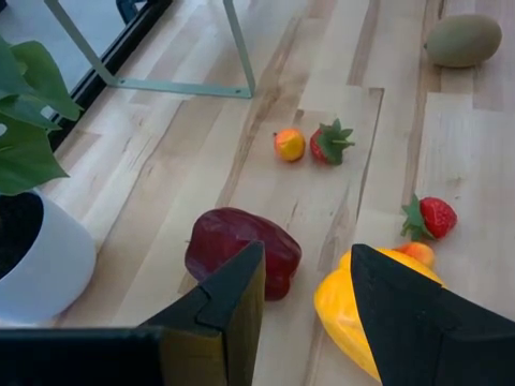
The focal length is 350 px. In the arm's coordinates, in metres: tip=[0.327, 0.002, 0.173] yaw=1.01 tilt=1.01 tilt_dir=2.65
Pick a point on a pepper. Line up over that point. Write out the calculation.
Pepper: pixel (340, 307)
Where the gripper would land: (320, 368)
Gap right in the picture ≈ 0.016 m
Gap up in the picture ≈ 0.020 m
Picture right, in the arm's axes = (cos(yaw), sin(yaw)) = (cos(1.01), sin(1.01)) = (0.532, 0.847)
Picture up, in the arm's axes = (-sin(yaw), cos(yaw)) = (-0.847, 0.532)
Move = gap right × picture right + gap up × picture up = 0.016 × (0.532, 0.847) + 0.020 × (-0.847, 0.532) = (-0.008, 0.024) m
Target = tip + move = (0.327, 0.002) + (-0.008, 0.024) = (0.319, 0.026) m
Length of the move = √((-0.008)² + 0.024²) = 0.025 m
Lined up to begin with (within 0.02 m)? 0.025 ≥ 0.02, so no
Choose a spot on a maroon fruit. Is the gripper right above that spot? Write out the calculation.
Maroon fruit: pixel (230, 233)
Where the gripper would land: (320, 368)
Gap right in the picture ≈ -0.055 m
Gap up in the picture ≈ 0.076 m
Picture right, in the arm's axes = (cos(yaw), sin(yaw)) = (cos(1.01), sin(1.01)) = (0.532, 0.847)
Picture up, in the arm's axes = (-sin(yaw), cos(yaw)) = (-0.847, 0.532)
Move = gap right × picture right + gap up × picture up = -0.055 × (0.532, 0.847) + 0.076 × (-0.847, 0.532) = (-0.094, -0.006) m
Target = tip + move = (0.327, 0.002) + (-0.094, -0.006) = (0.233, -0.004) m
Length of the move = √((-0.094)² + (-0.006)²) = 0.094 m
Lined up (within 0.02 m)? 0.094 ≥ 0.02, so no
